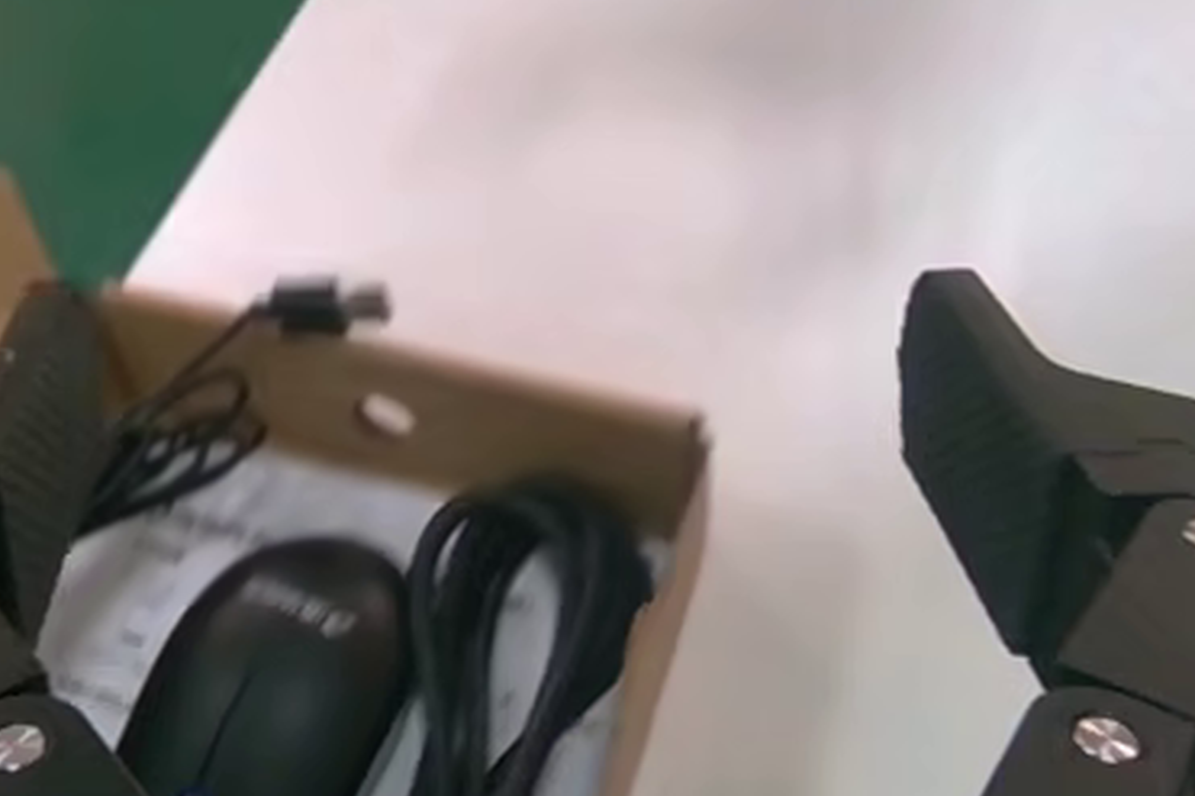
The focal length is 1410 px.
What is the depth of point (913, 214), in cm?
43.0
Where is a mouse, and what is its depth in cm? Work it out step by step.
Location: (278, 678)
Opposite edges: (160, 658), (369, 773)
Apparent span = sqrt((369 - 160)**2 + (773 - 658)**2) = 239 px
Real span ~ 5.7 cm
Depth = focal length * real span / apparent span = 1410 * 5.7 / 239 = 33.6 cm
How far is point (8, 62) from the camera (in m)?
1.67
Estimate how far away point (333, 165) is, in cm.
50.2
